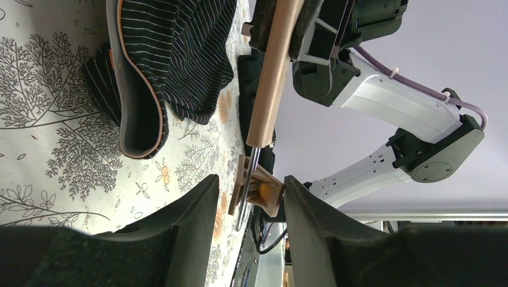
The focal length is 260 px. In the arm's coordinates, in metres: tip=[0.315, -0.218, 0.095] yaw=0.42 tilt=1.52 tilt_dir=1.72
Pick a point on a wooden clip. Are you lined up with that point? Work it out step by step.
Wooden clip: at (267, 188)
Going straight down, the gripper lands at: (247, 179)
Error right in the image ≈ 0.011 m
Error up in the image ≈ -0.003 m
Image right, in the arm's axes = (cos(yaw), sin(yaw)) = (cos(0.42), sin(0.42)) = (0.913, 0.408)
Image up, in the arm's axes = (-sin(yaw), cos(yaw)) = (-0.408, 0.913)
Move = error right × image right + error up × image up = 0.011 × (0.913, 0.408) + (-0.003) × (-0.408, 0.913) = (0.011, 0.002) m
Target = tip + move = (0.315, -0.218) + (0.011, 0.002) = (0.326, -0.216) m
Distance to move = √(0.011² + 0.002²) = 0.011 m
Lined up (within 0.02 m)? 0.011 < 0.02, so yes
